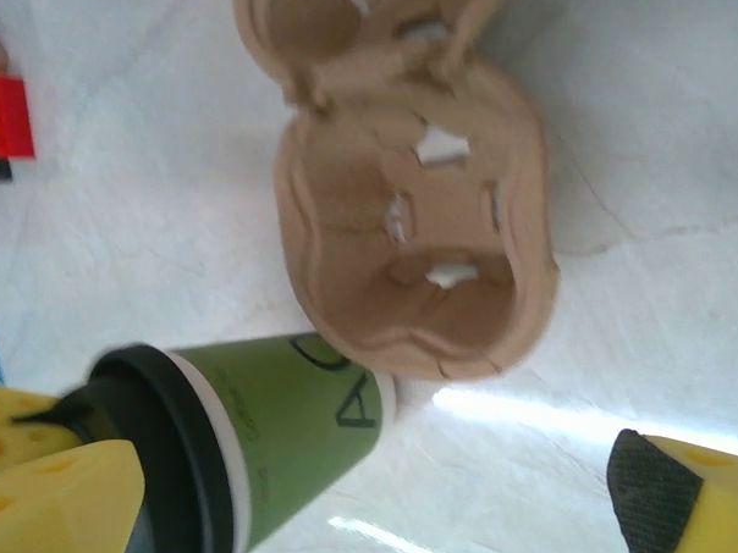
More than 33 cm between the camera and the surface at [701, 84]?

No

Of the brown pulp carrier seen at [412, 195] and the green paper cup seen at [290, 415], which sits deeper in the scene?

The brown pulp carrier

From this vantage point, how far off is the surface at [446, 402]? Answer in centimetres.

21.9 cm

